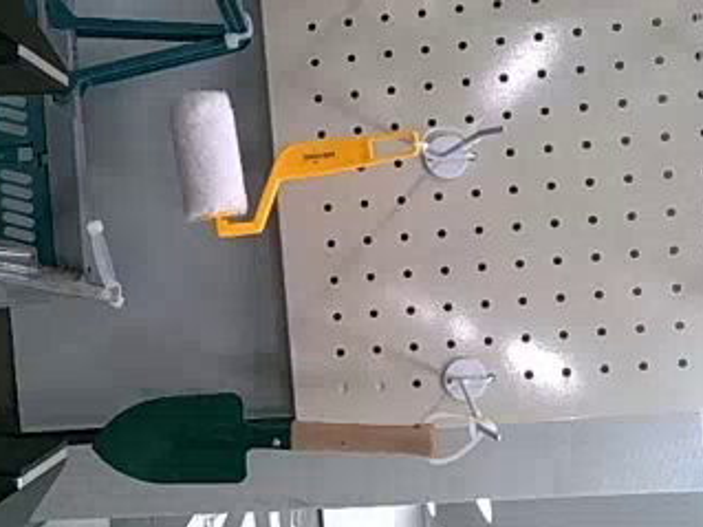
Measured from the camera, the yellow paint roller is 29.5cm away.
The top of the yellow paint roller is 12.1cm above the tabletop.
